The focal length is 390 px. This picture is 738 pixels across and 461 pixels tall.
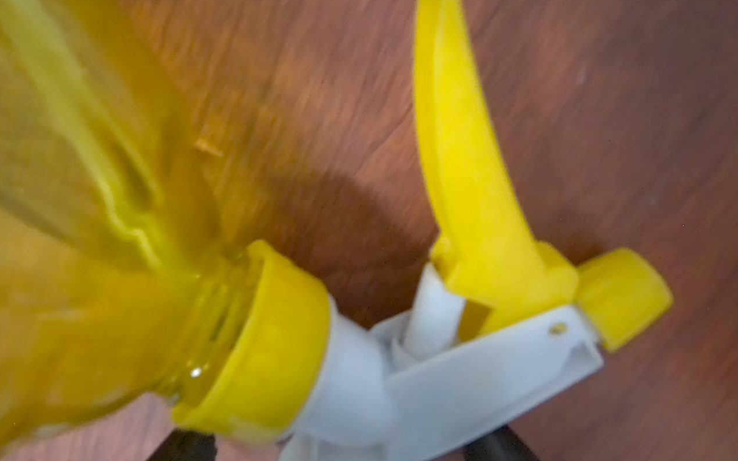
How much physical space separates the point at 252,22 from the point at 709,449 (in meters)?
0.142

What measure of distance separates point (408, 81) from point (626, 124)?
0.153 ft

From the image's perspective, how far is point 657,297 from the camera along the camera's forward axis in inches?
3.30

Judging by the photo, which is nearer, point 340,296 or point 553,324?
point 553,324

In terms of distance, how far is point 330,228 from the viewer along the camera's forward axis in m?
0.091

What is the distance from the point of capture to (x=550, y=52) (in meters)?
0.082

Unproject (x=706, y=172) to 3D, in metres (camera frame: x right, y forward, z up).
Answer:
(0.071, 0.088, 0.012)

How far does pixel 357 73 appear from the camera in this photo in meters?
0.082

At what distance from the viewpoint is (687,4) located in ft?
0.262

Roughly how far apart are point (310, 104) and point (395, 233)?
3.3 centimetres

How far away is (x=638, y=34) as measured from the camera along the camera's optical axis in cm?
8.1

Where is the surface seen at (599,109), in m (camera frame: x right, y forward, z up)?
(0.048, 0.085, 0.024)

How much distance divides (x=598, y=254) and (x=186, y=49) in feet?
0.332

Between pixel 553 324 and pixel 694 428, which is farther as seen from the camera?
pixel 694 428

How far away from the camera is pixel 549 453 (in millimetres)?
104

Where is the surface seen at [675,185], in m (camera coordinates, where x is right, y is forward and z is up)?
(0.065, 0.088, 0.009)

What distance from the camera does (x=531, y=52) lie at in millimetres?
82

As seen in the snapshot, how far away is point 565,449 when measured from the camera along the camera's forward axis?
10.4 cm

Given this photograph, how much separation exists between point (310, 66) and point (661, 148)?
76mm

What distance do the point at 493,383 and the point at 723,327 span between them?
6.2 centimetres
